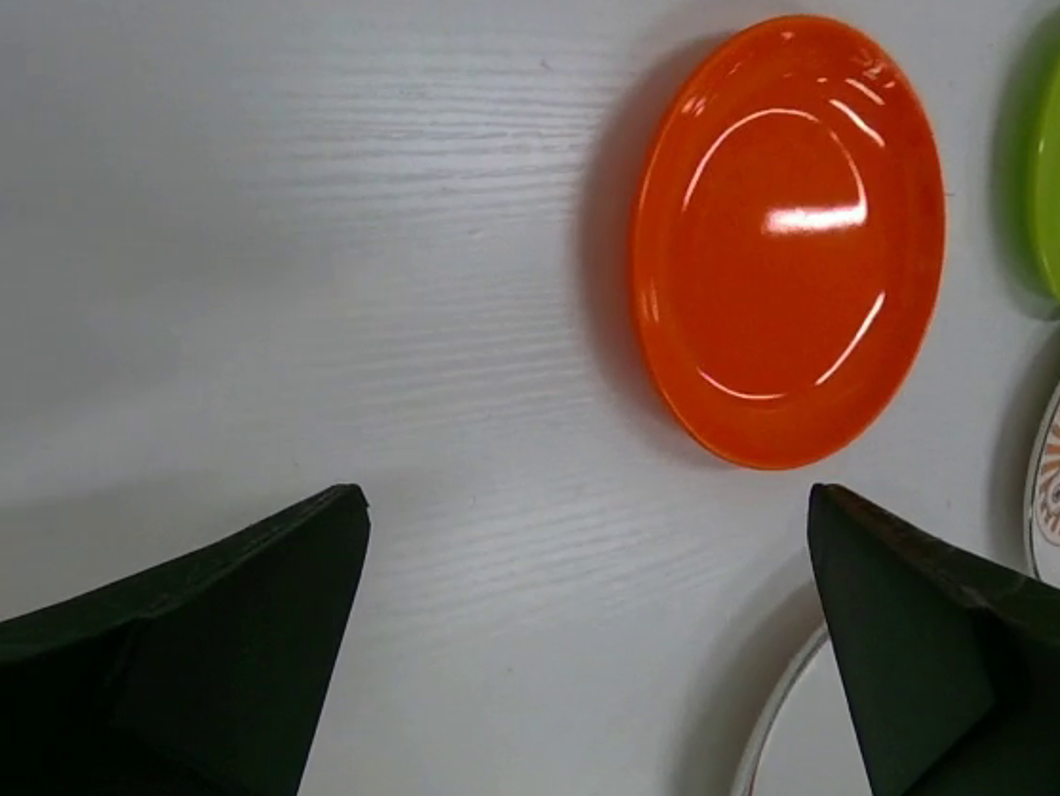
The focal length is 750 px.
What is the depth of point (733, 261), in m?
0.258
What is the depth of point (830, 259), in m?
0.283
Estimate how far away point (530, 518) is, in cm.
23.8
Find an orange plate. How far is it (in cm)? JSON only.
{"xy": [788, 223], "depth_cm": 26.8}
